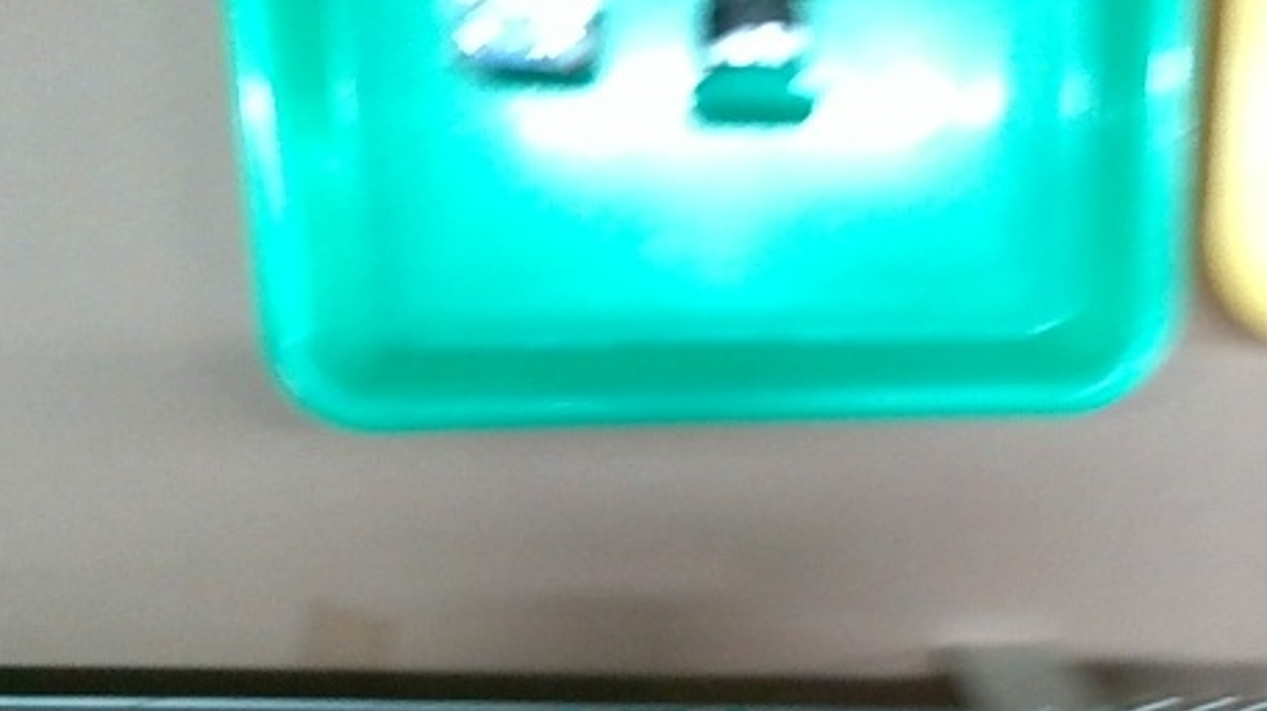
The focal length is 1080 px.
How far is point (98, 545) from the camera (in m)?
0.33
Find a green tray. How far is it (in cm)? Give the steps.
Location: (962, 243)
Edges: (237, 113), (1196, 113)
Size in the image = 1196 − 237 = 959 px
True size ≈ 25.5 cm
Depth = focal length × true size ÷ size in the image = 1080 × 25.5 ÷ 959 = 28.7 cm
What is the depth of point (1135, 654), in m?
0.34
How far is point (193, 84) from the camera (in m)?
0.30
